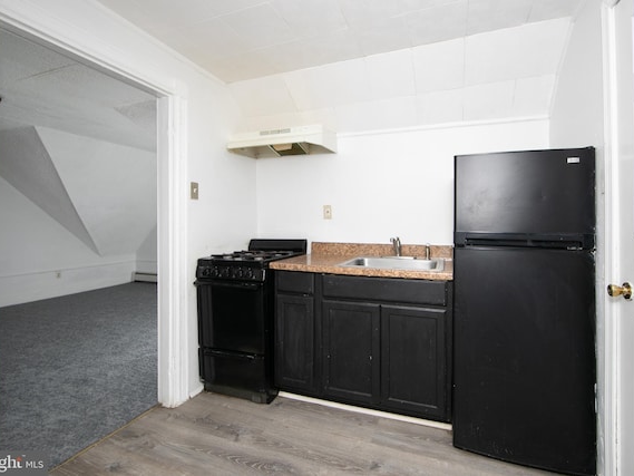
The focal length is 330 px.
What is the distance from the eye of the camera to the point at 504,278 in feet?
5.14

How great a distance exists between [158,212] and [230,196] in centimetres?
62

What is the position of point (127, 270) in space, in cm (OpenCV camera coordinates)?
(-350, 60, 618)

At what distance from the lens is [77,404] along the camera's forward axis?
2.14 meters

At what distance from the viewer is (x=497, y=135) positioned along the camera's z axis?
2.27 m

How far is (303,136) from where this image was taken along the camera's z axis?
238 cm

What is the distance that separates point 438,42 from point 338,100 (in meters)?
0.79

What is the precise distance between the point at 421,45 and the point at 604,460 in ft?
7.66

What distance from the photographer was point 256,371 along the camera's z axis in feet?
7.06

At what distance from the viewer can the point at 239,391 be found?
87.6 inches

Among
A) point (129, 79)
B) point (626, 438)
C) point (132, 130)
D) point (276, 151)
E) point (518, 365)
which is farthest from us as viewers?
point (132, 130)

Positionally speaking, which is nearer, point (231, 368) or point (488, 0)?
point (488, 0)

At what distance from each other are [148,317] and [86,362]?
131 centimetres

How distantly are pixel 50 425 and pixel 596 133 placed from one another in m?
3.21

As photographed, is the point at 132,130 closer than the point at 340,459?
No

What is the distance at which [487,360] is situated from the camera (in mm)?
1605

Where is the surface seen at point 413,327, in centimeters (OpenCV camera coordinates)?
(55, 51, 184)

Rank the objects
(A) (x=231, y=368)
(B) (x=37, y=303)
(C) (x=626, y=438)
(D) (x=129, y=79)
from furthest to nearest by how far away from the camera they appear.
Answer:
(B) (x=37, y=303) > (A) (x=231, y=368) > (D) (x=129, y=79) > (C) (x=626, y=438)

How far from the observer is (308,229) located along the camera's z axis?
284 centimetres

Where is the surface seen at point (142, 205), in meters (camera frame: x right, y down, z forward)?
(-2.76, -0.51, 5.27)

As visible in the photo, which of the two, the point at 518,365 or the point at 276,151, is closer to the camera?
the point at 518,365

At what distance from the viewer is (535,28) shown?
1807 mm

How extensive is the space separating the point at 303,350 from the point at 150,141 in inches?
134
